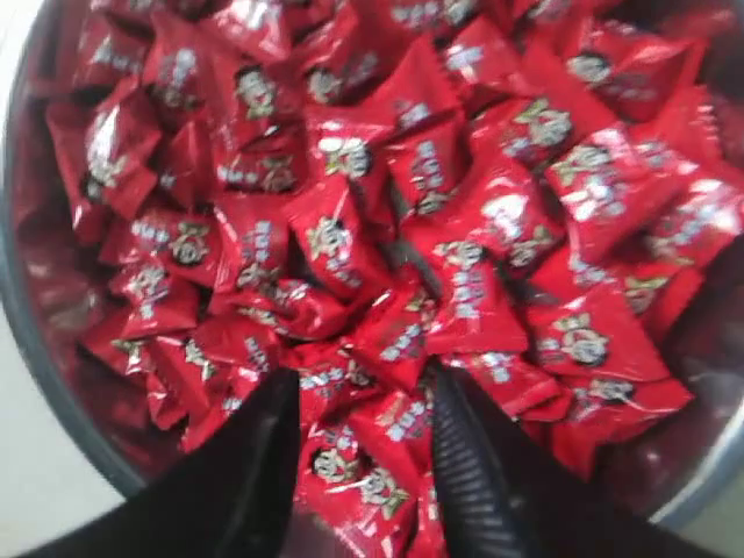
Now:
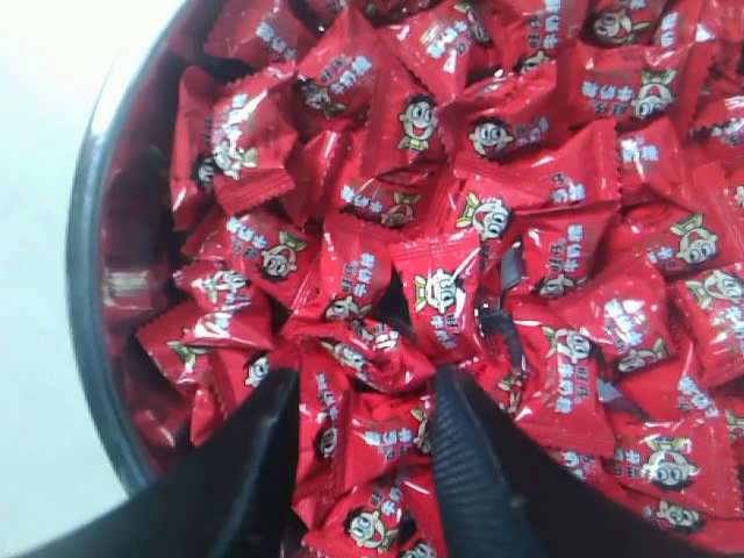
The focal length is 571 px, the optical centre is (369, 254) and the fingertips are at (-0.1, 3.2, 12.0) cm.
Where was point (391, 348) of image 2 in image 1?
[300, 299]
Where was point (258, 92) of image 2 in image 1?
[113, 108]
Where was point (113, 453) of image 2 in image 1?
[92, 451]
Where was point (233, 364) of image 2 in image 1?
[170, 347]
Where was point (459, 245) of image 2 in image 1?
[333, 191]
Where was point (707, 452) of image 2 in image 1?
[614, 322]
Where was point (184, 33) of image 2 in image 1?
[35, 78]
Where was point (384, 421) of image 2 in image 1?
[314, 365]
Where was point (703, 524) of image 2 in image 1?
[634, 393]
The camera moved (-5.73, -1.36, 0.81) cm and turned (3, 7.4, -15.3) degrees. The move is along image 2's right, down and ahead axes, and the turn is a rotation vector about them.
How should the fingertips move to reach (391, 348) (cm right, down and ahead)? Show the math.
Match in image 1: (300, 299)
Lens distortion: small
Without the rotation = (300, 299) rotated by (-3, -7.4, 15.3) degrees = (210, 300)
Shift in x = 210 - 391 = -181 px
Pixels from centre = 210 - 369 = -159 px
Depth = (focal length * move right - pixels from centre * move ahead) / shift = (571 * (-5.73) - (-159) * 0.81) / (-181) = (-3271.83 - (-128.79)) / (-181) = -3143.04 / (-181) = 17.4 cm
Right of the camera = (x - centre x) * depth / focal length = (391 - 369) * 17.4 / 571 = 0.7 cm
Down from the camera = (y - centre y) * depth / focal length = (348 - 254) * 17.4 / 571 = 2.9 cm
Offset = (right, down, depth) - fingertips = (0.7, 2.9, 17.4) - (-0.1, 3.2, 12.0) = (0.8, -0.3, 5.4) cm
Between the fingers? no
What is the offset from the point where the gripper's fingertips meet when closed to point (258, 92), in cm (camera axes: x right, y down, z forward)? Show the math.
Match in image 1: (113, 108)
Lens distortion: small
Without the rotation = (113, 108) rotated by (-3, -7.4, 15.3) degrees = (72, 56)
Shift in x = 72 - 258 = -186 px
Pixels from centre = 72 - 369 = -297 px
Depth = (focal length * move right - pixels from centre * move ahead) / shift = (571 * (-5.73) - (-297) * 0.81) / (-186) = (-3271.83 - (-240.57)) / (-186) = -3031.26 / (-186) = 16.3 cm
Right of the camera = (x - centre x) * depth / focal length = (258 - 369) * 16.3 / 571 = -3.2 cm
Down from the camera = (y - centre y) * depth / focal length = (92 - 254) * 16.3 / 571 = -4.6 cm
Offset = (right, down, depth) - fingertips = (-3.2, -4.6, 16.3) - (-0.1, 3.2, 12.0) = (-3.1, -7.8, 4.3) cm
Between the fingers? no
